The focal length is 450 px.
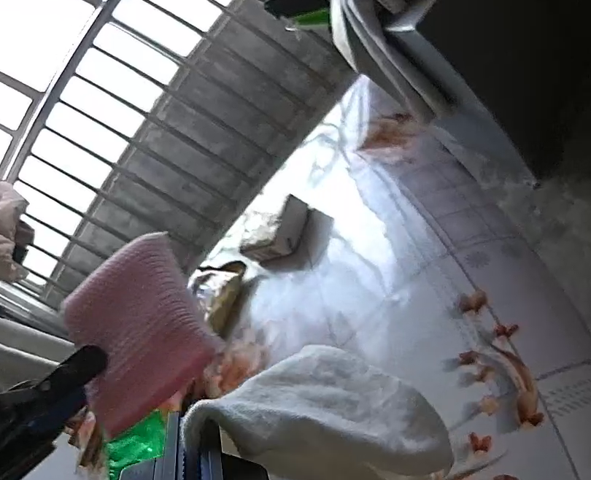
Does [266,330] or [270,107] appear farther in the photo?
[270,107]

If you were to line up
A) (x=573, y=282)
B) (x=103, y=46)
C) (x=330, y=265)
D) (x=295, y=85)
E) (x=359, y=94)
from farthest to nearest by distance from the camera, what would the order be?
(x=295, y=85) > (x=103, y=46) > (x=573, y=282) > (x=359, y=94) > (x=330, y=265)

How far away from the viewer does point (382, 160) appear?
1.218 ft

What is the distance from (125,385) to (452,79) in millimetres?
723

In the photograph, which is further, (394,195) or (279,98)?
(279,98)

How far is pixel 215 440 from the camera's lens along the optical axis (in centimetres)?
9.9

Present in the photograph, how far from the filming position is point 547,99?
74.6 cm

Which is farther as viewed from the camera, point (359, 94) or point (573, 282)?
point (573, 282)

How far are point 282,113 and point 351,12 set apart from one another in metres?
1.25

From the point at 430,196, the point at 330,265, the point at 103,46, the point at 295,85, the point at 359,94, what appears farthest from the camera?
the point at 295,85

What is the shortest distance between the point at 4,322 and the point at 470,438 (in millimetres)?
1534

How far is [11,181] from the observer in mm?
1803

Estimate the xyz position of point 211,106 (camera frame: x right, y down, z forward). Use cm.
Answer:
(-34.8, -59.9, 191.6)

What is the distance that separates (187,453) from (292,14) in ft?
4.93

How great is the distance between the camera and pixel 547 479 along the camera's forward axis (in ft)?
0.46

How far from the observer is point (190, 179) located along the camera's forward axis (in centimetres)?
204.1

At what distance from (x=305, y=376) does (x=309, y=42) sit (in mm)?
1967

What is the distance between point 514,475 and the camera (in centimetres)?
15.1

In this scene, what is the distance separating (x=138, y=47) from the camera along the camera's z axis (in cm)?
172.6

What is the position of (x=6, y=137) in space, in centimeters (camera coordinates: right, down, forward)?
(-137.4, -57.2, 185.2)

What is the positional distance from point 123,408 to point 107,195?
194.6 centimetres

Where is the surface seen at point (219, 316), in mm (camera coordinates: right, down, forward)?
(-74, 75, 436)

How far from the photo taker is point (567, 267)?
666 mm
